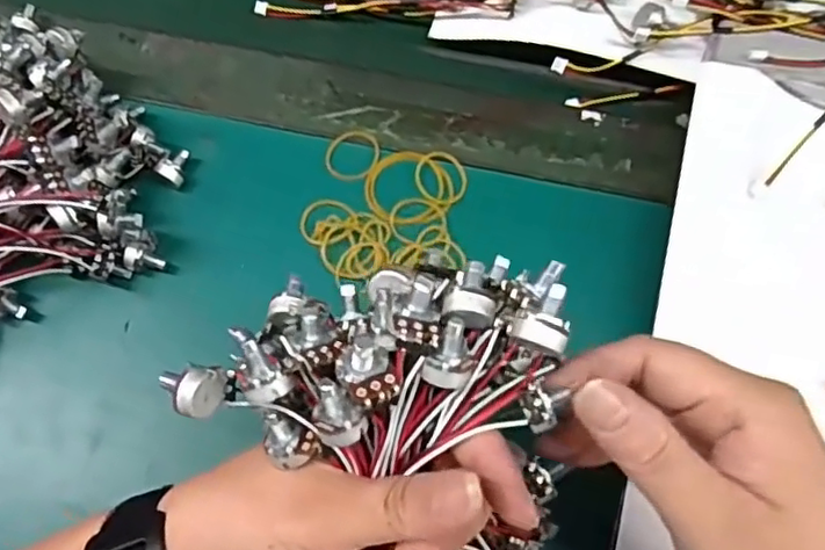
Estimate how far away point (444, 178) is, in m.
0.37
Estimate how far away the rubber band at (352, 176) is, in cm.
38.2
